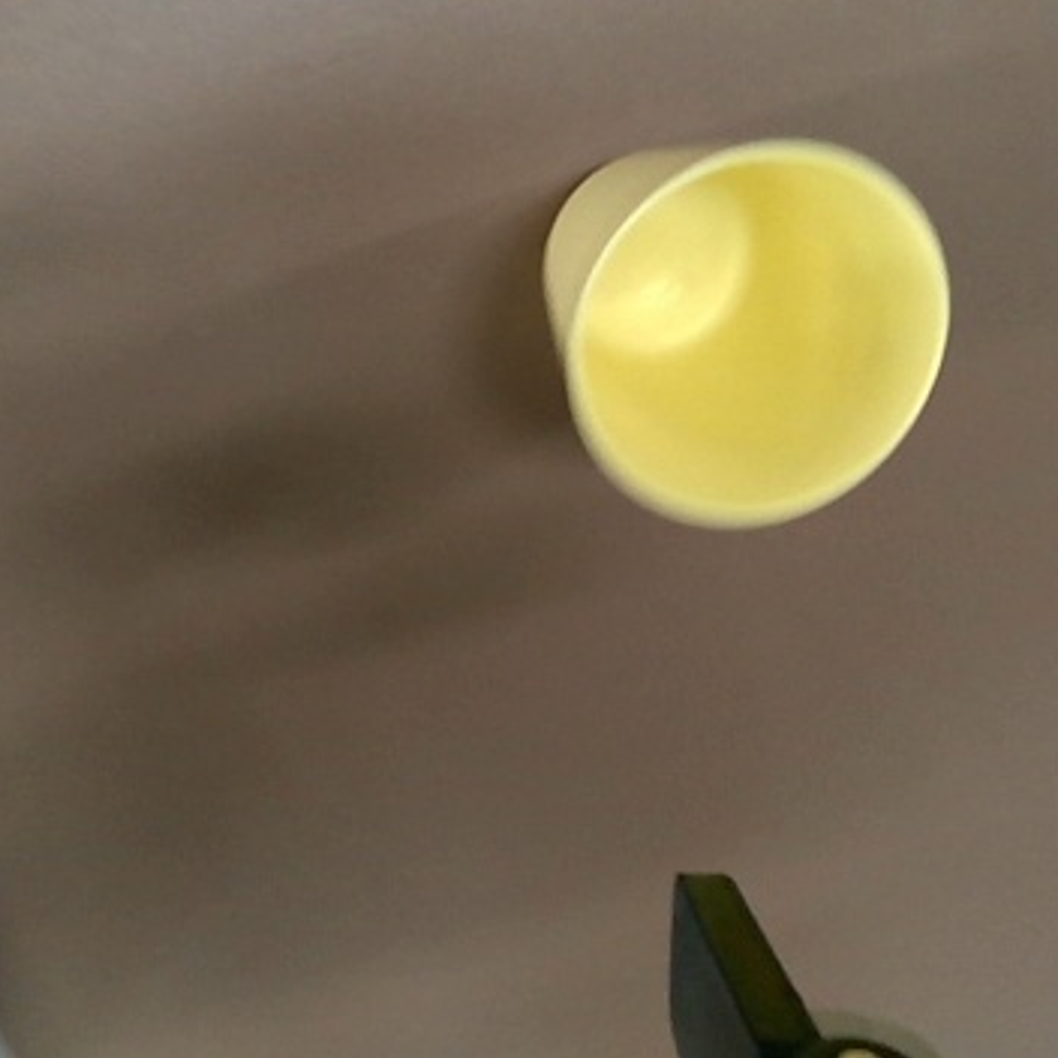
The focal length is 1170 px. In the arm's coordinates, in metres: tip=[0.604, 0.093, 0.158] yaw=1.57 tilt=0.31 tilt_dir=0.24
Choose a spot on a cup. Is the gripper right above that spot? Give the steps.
Cup: pixel (743, 296)
Going straight down, the gripper lands at: (322, 450)
Gap right in the image ≈ 0.111 m
Gap up in the image ≈ 0.041 m
Image right, in the arm's axes = (cos(yaw), sin(yaw)) = (cos(1.57), sin(1.57)) = (0.001, 1.000)
Image up, in the arm's axes = (-sin(yaw), cos(yaw)) = (-1.000, 0.001)
Move = gap right * image right + gap up * image up = 0.111 * (0.001, 1.000) + 0.041 * (-1.000, 0.001) = (-0.041, 0.111) m
Goal = tip + move = (0.604, 0.093) + (-0.041, 0.111) = (0.563, 0.204) m
Distance to move = sqrt((-0.041)^2 + 0.111^2) = 0.118 m
Lined up (within 0.02 m)? 0.118 >= 0.02, so no
